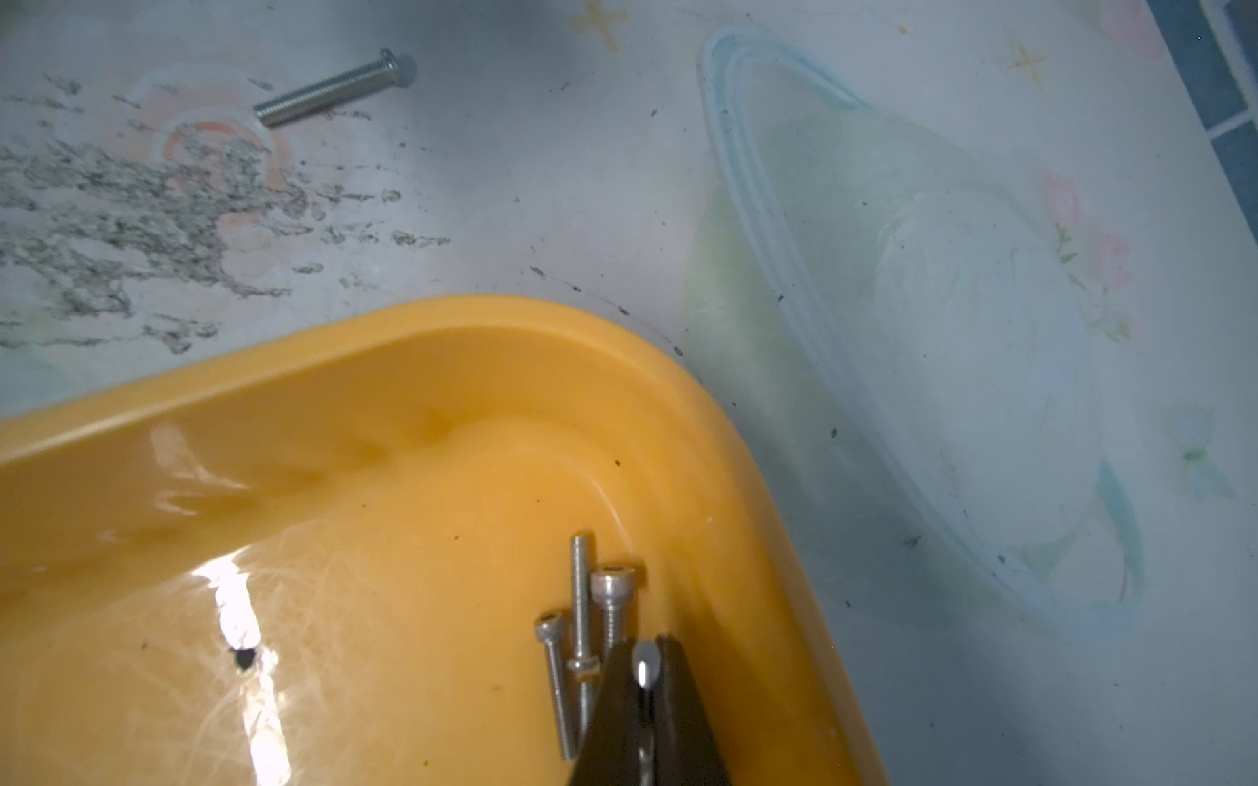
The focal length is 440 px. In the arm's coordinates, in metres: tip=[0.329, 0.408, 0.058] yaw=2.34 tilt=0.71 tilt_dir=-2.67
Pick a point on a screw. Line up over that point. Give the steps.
Screw: pixel (646, 663)
Going straight down, the gripper lands at: (610, 622)
Offset right in the image ≈ -0.001 m
Offset up in the image ≈ 0.002 m
Image right, in the arm's axes = (cos(yaw), sin(yaw)) = (cos(2.34), sin(2.34)) = (-0.696, 0.718)
Image up, in the arm's axes = (-sin(yaw), cos(yaw)) = (-0.718, -0.696)
Move = offset right * image right + offset up * image up = -0.001 * (-0.696, 0.718) + 0.002 * (-0.718, -0.696) = (-0.001, -0.002) m
New position = tip + move = (0.329, 0.408) + (-0.001, -0.002) = (0.328, 0.406) m
Length of the move = sqrt((-0.001)^2 + (-0.002)^2) = 0.002 m
Lined up already (within 0.02 m)? 0.002 < 0.02, so yes
